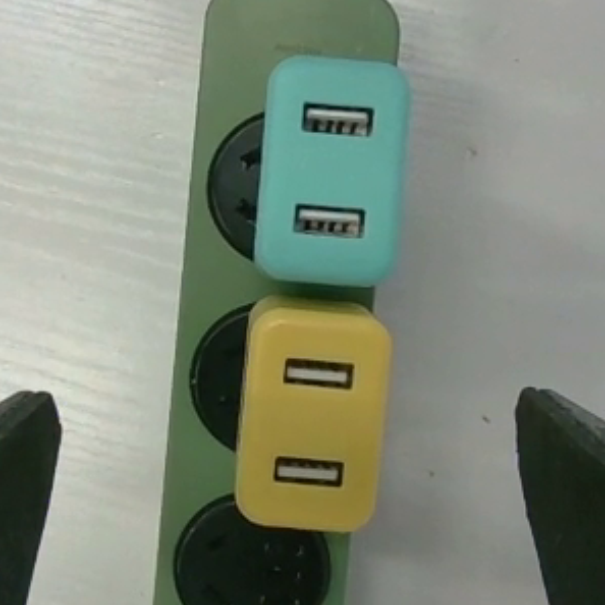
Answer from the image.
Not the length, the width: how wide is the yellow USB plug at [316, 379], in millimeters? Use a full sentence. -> The width of the yellow USB plug at [316, 379] is 26 millimeters.
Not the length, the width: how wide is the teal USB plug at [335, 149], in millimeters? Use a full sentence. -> The width of the teal USB plug at [335, 149] is 25 millimeters.
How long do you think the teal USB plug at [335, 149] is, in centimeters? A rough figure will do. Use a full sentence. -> Taking its longest dimension, the teal USB plug at [335, 149] measures about 4 centimeters.
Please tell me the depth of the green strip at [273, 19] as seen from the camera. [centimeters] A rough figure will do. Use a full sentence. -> The distance between the lens and the green strip at [273, 19] is 20 centimeters.
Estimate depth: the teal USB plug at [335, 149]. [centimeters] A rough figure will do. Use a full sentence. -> Along the camera's viewing axis, the teal USB plug at [335, 149] is 16 centimeters out.
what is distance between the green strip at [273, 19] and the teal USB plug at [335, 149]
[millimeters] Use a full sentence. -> The real-world distance between the green strip at [273, 19] and the teal USB plug at [335, 149] is approximately 61 millimeters.
